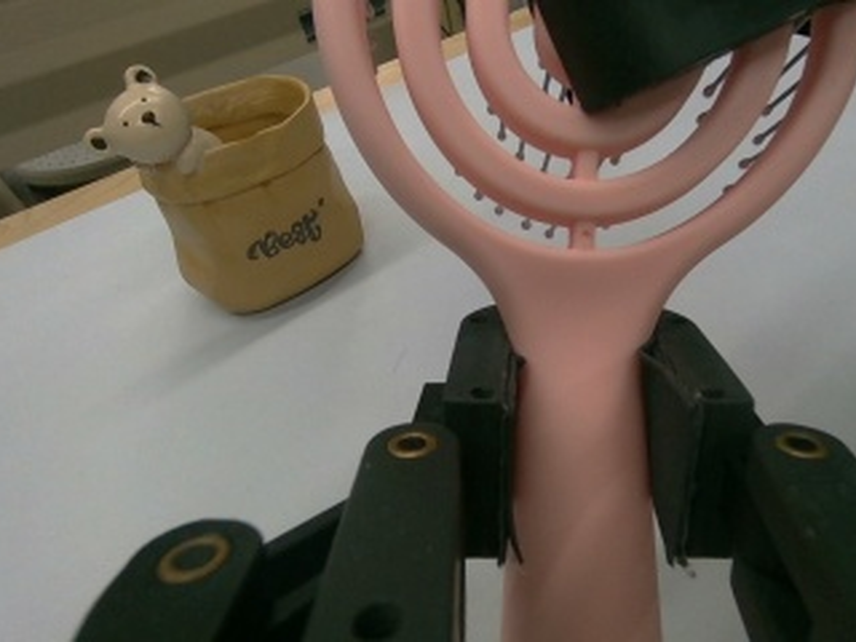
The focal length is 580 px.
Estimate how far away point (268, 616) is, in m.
0.062
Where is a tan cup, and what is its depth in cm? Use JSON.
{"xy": [260, 212], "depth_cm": 23.9}
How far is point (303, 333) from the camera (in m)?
0.256
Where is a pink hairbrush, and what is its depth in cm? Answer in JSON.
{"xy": [581, 292], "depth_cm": 8.1}
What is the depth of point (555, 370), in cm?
8.5
